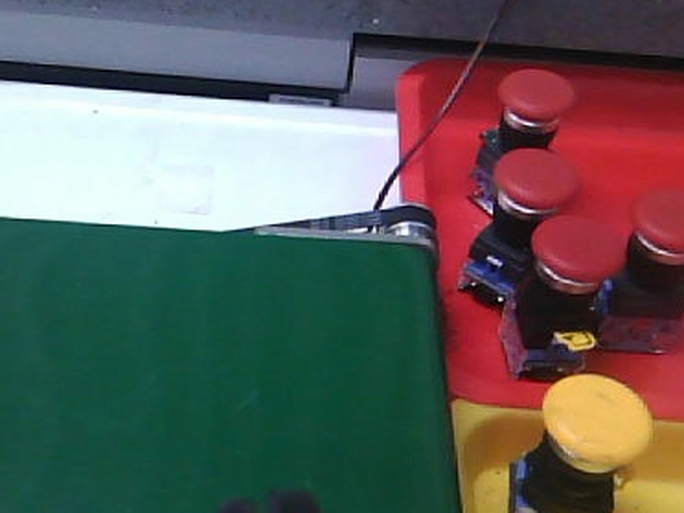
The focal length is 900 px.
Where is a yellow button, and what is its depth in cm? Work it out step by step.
Pixel: (598, 420)
Edge pixels: (570, 378), (625, 463)
Size in the image = sqrt((625 - 570)^2 + (463 - 378)^2) = 101 px
True size: about 3.5 cm
Distance from the camera = focal length * true size / size in the image = 900 * 3.5 / 101 = 31.2 cm
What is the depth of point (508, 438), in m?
0.384
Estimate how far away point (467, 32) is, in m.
0.512
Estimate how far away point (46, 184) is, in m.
0.508
